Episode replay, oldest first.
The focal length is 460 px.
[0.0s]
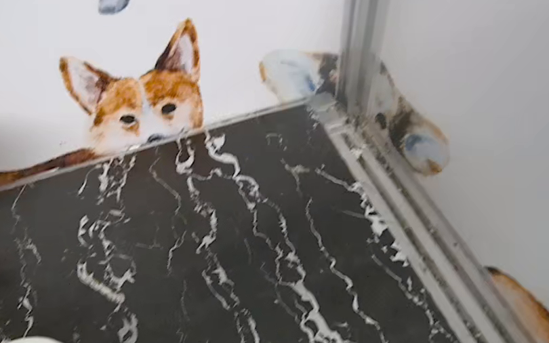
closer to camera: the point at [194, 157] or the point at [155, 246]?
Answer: the point at [155, 246]
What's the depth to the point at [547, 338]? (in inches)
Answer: 15.2 in
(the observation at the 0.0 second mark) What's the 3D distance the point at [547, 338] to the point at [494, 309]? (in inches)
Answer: 1.7 in
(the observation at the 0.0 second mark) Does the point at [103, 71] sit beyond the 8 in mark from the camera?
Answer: yep
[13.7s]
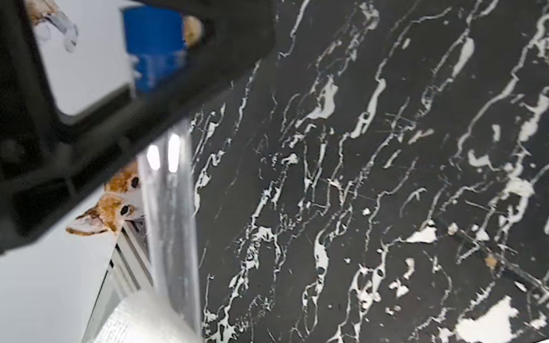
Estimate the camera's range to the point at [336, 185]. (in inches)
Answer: 16.6 in
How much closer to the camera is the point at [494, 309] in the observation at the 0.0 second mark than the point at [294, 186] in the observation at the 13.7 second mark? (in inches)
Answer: 2.5 in
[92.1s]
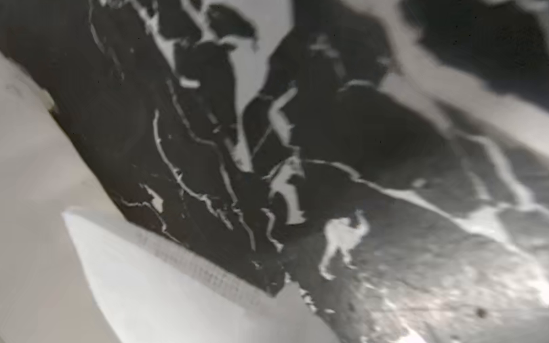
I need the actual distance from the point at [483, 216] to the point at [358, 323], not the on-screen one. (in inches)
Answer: 1.9 in
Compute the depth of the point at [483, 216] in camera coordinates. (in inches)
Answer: 4.2 in
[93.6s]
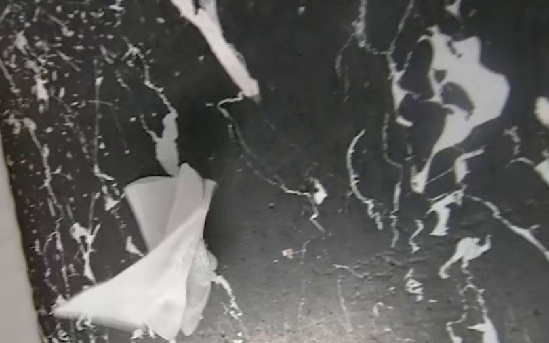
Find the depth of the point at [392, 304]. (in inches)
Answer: 8.0 in
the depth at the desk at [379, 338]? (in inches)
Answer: 8.2 in
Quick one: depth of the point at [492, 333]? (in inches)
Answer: 7.9 in
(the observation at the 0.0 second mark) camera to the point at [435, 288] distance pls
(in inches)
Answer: 15.6 in
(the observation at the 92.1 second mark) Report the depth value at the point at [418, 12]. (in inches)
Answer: 3.8 in
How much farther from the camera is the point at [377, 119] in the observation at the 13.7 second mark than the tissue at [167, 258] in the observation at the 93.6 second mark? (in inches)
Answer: 7.4 in
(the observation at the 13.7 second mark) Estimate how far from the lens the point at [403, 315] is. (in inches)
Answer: 13.8 in
